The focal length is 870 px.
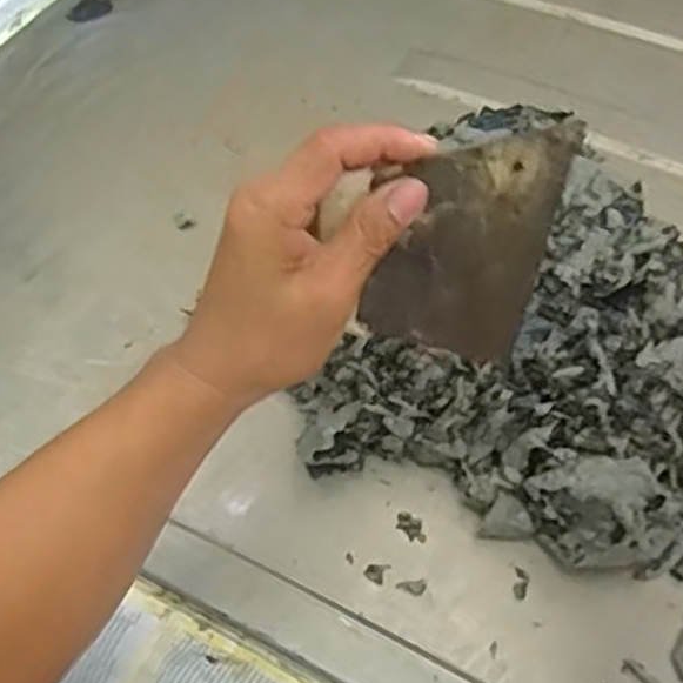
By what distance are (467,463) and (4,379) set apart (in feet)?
1.063

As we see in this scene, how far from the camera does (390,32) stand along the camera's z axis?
2.656 feet

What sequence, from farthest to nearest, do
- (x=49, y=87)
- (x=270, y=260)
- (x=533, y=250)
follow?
(x=49, y=87)
(x=533, y=250)
(x=270, y=260)

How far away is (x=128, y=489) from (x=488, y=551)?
24.3 centimetres

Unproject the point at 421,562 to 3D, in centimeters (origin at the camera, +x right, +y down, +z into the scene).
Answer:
(4.5, 13.1, 52.0)

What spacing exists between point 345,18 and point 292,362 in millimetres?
542

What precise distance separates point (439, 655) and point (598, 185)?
1.036 ft

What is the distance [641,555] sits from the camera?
504 mm

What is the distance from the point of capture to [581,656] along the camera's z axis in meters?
0.502

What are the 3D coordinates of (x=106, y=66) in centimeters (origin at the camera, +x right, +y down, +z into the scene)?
(-22.6, -26.2, 82.3)

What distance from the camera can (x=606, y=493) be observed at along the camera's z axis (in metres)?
0.500

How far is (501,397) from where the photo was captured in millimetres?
535

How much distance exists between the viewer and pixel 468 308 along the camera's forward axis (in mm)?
431

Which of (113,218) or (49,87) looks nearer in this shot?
(113,218)

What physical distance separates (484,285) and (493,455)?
0.158 m

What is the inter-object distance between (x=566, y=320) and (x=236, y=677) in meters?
0.285

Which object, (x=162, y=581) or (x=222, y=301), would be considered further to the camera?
(x=162, y=581)

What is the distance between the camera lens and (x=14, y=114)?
80.1cm

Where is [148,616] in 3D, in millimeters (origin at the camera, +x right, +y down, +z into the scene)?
(-116, 165, 506)

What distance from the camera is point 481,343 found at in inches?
17.59

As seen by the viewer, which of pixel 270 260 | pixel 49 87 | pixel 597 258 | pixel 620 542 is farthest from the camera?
pixel 49 87

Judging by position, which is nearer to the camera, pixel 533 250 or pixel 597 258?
pixel 533 250

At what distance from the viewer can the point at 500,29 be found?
0.815 meters
